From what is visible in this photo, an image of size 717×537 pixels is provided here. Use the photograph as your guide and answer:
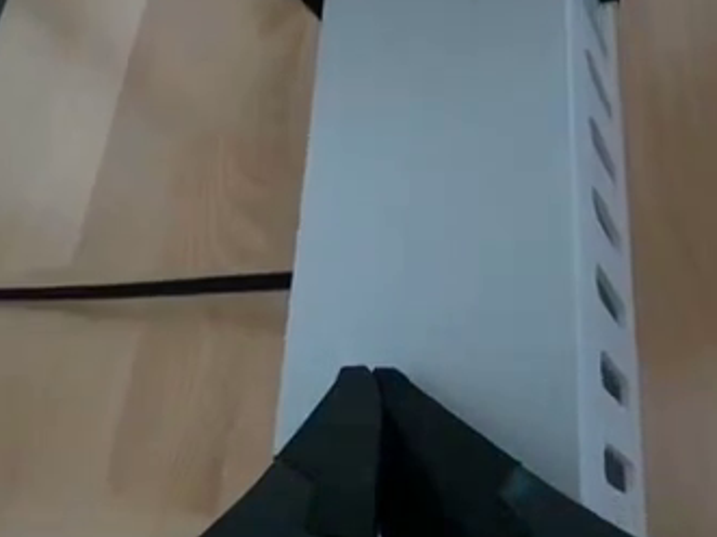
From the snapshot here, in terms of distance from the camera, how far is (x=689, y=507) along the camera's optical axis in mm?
121

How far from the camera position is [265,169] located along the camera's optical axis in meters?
0.19

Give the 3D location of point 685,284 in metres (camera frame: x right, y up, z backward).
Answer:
(0.059, -0.003, -0.132)

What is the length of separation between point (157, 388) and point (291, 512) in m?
0.13

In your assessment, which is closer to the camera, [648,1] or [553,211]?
[553,211]

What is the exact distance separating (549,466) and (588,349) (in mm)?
17

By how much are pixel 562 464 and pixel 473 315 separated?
23 millimetres

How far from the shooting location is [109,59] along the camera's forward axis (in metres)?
0.23

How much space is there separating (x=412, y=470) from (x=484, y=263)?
0.04 meters

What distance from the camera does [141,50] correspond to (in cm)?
22.8

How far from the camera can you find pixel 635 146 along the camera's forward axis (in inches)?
5.66

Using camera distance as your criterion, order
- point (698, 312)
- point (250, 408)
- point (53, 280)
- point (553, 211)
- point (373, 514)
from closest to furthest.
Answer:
point (373, 514) → point (553, 211) → point (698, 312) → point (250, 408) → point (53, 280)

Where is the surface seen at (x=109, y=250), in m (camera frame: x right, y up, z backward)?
(-0.076, 0.006, -0.209)

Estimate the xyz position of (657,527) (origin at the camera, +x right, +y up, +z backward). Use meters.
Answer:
(0.051, -0.045, -0.123)

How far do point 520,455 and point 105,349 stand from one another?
0.464ft

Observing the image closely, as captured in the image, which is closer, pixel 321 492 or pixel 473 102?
pixel 321 492

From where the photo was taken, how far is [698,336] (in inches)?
5.04

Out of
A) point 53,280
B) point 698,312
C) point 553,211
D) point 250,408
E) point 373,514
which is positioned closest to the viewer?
point 373,514

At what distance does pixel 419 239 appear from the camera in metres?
0.11

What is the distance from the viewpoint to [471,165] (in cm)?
10.9

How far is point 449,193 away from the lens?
109 millimetres

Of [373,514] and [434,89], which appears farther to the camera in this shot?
[434,89]

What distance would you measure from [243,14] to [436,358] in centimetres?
14.6
